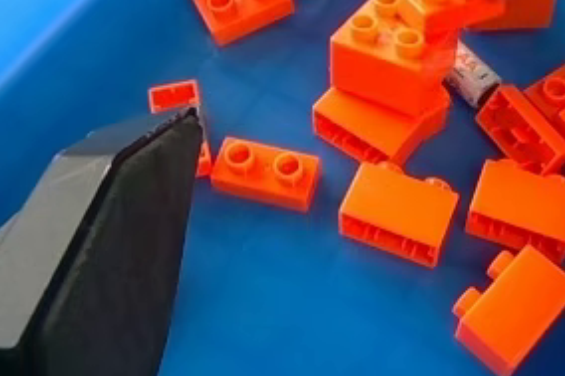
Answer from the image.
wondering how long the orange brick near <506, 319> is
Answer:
~3.1 cm.
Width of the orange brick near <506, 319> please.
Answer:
~1.8 cm.
